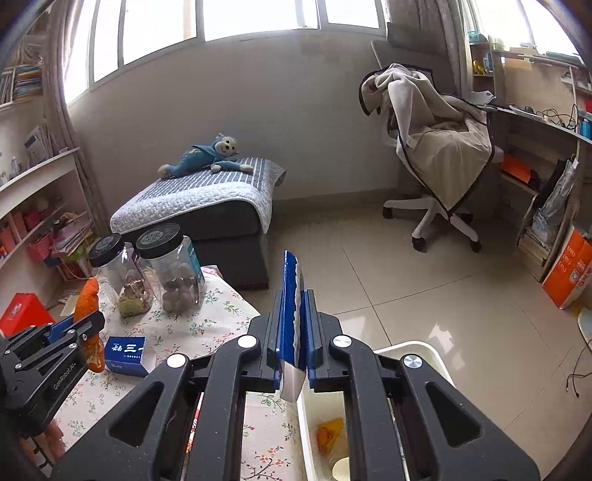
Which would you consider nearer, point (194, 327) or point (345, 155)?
point (194, 327)

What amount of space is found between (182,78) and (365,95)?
35.79 inches

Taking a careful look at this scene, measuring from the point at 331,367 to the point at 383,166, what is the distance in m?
1.375

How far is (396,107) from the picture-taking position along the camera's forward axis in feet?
2.123

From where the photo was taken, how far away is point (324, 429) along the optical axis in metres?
0.378

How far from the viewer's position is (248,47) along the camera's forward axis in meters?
0.814

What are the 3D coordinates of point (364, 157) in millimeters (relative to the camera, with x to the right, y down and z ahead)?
(390, -483, 1206)

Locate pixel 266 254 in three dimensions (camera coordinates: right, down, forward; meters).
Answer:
(-0.103, 0.041, 0.786)

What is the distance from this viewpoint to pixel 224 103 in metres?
0.955

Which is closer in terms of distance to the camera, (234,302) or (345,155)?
(234,302)

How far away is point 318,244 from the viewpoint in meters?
1.029

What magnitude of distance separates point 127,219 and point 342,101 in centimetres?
113.0

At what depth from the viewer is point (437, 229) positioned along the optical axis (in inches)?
40.74

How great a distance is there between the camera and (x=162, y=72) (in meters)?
0.787

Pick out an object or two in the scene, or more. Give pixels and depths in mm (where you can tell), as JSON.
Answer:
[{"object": "white bin", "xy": [414, 350]}, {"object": "orange peel", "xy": [87, 296]}, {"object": "flat blue snack wrapper", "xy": [291, 292], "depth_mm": 93}]

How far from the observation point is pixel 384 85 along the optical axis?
725 millimetres

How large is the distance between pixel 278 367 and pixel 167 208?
67.4 cm

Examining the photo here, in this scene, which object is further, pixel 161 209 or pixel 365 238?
pixel 365 238
